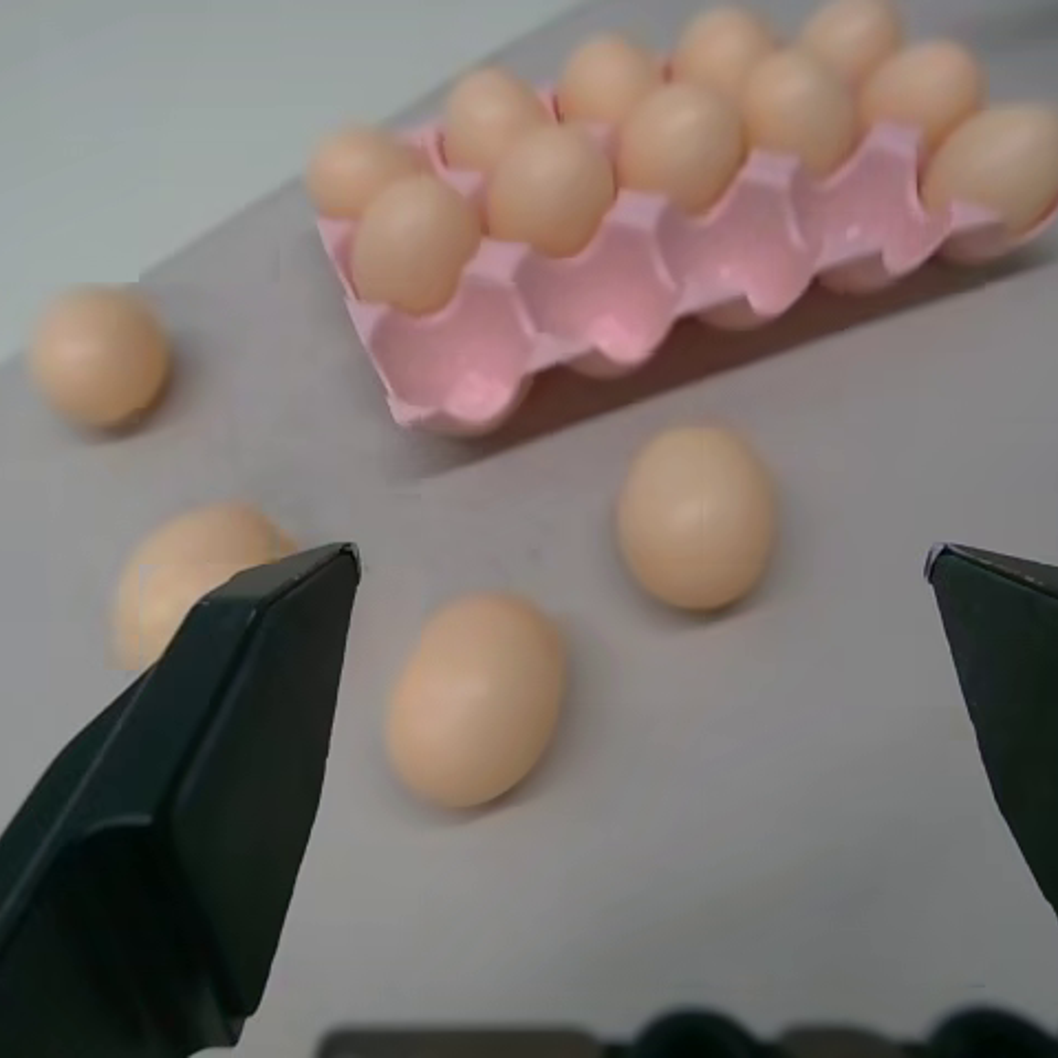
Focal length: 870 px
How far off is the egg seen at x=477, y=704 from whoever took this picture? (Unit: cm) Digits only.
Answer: 17.8
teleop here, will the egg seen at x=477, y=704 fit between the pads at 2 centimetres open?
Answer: no
